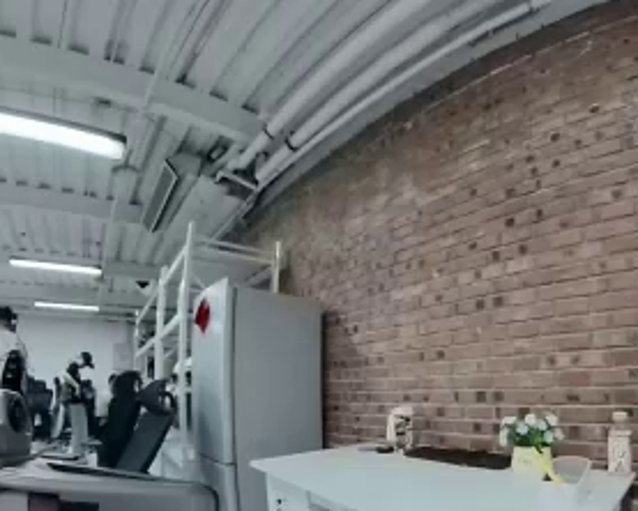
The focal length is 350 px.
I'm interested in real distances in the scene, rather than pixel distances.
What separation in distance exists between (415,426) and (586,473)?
2.819 ft

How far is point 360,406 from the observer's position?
1581mm

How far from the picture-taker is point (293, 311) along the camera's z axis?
71.89 inches

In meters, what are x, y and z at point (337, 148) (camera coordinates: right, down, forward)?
(0.098, -0.684, 2.345)

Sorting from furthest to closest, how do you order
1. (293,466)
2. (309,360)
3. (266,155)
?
(266,155) → (309,360) → (293,466)

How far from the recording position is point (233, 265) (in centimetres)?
256.8

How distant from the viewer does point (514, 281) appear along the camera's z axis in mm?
1072

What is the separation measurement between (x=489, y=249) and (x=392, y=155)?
0.840 m

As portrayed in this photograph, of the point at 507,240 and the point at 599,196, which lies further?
the point at 507,240

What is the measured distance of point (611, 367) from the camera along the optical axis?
71.6 centimetres

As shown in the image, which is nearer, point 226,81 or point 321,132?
point 321,132

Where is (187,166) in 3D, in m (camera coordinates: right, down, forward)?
(-1.024, -0.703, 2.921)

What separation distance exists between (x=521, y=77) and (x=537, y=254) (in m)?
0.799

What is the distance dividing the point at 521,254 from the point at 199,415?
1.695 meters

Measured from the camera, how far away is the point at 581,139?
1.001 metres

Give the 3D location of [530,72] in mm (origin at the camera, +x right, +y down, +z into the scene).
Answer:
(781, -808, 1259)

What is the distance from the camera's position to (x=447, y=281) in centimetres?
132.0

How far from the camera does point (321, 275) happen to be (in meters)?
2.123

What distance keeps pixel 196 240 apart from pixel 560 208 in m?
2.020

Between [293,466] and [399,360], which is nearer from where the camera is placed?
[293,466]

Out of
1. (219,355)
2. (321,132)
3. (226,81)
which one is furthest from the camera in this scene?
(226,81)

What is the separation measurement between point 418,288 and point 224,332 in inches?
34.44

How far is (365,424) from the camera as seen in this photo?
4.984 feet
